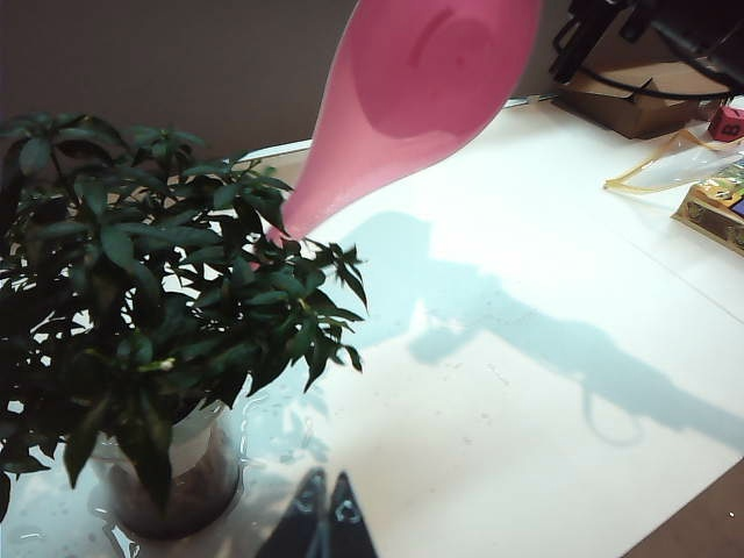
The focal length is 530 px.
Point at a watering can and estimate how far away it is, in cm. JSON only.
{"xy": [419, 81], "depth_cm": 36.9}
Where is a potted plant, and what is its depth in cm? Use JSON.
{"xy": [152, 292], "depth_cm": 20.5}
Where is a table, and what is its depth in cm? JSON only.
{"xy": [523, 442], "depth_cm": 51.0}
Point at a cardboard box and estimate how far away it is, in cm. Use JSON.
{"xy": [639, 105], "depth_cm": 97.3}
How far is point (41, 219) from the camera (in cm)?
21.5
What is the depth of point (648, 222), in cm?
81.1
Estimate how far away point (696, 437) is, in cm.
53.1
